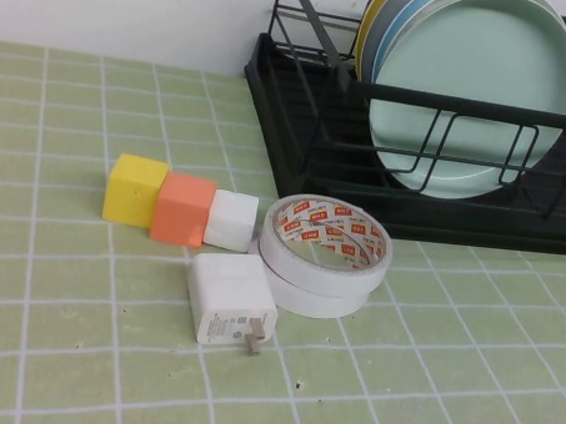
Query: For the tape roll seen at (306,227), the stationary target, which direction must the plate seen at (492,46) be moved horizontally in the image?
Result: left
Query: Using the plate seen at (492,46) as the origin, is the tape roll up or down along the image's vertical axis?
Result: down
